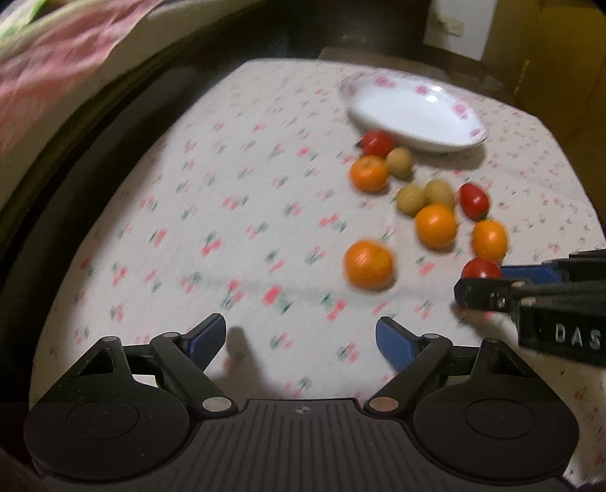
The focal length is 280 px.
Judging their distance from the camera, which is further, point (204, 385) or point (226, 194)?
point (226, 194)

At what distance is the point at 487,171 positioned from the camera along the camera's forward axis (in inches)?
10.45

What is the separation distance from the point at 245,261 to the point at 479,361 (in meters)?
0.162

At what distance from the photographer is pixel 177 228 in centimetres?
21.1

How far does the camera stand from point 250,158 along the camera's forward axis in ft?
0.848

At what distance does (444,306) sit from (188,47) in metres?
0.481

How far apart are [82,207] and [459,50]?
1724 millimetres

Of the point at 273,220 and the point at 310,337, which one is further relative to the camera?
the point at 273,220

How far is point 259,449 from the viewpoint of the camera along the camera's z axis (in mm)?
46

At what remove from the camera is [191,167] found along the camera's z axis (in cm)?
25.1

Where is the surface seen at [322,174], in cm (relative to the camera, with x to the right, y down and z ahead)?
(1.9, -7.3, 24.9)

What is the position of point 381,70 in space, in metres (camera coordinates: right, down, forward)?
(0.137, -0.316, 0.397)

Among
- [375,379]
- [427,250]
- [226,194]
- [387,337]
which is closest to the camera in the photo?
[387,337]

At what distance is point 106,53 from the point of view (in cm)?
16.9

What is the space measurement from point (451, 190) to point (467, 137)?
123 millimetres

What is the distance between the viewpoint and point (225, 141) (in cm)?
27.4

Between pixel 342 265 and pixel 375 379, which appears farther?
pixel 342 265

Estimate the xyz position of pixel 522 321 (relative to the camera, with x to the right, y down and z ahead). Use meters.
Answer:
(0.091, 0.028, 0.089)

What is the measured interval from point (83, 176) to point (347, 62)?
0.495 m

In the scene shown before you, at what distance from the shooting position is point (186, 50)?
0.325m

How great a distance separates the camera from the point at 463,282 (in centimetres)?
14.7

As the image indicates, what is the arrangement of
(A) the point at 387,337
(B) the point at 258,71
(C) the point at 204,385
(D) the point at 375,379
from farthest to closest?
(B) the point at 258,71 → (D) the point at 375,379 → (A) the point at 387,337 → (C) the point at 204,385

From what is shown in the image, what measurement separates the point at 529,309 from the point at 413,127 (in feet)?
0.903
